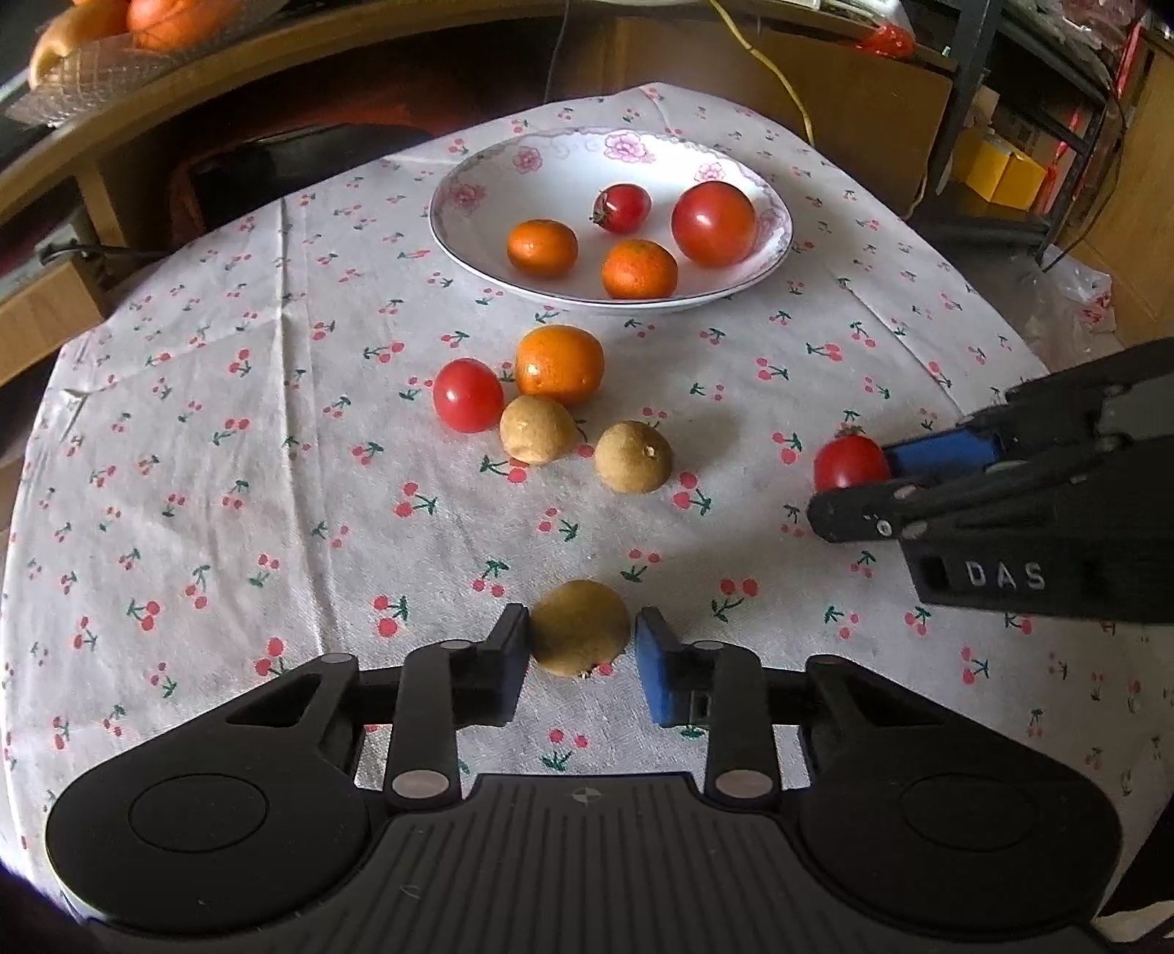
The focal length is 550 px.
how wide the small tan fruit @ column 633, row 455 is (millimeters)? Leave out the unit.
27
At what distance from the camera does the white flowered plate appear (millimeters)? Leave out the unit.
293
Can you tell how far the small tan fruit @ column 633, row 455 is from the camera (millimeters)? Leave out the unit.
181
